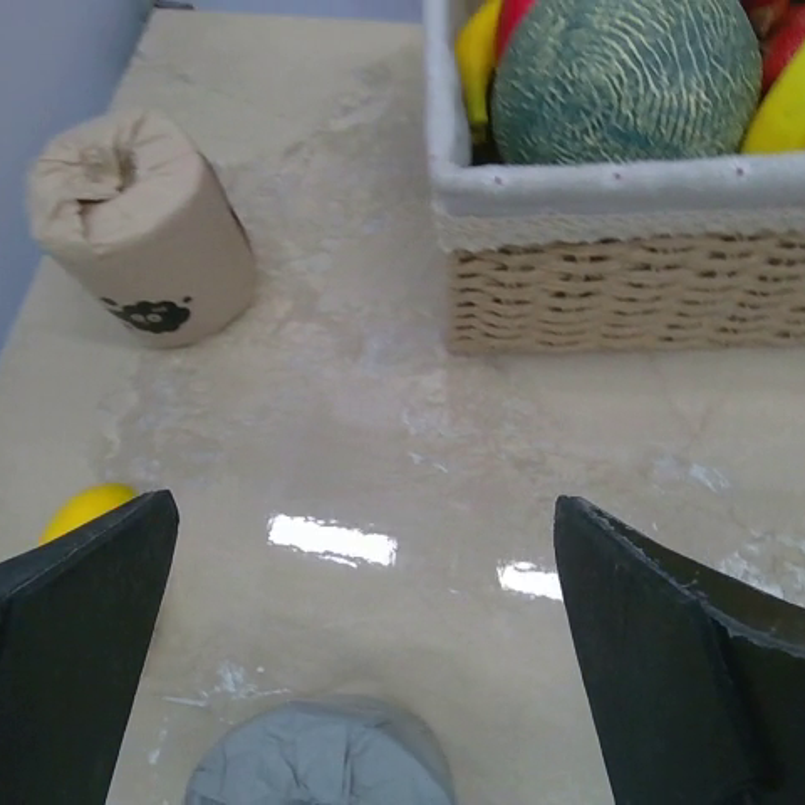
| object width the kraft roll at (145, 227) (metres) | 0.10 |
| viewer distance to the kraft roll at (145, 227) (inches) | 14 |
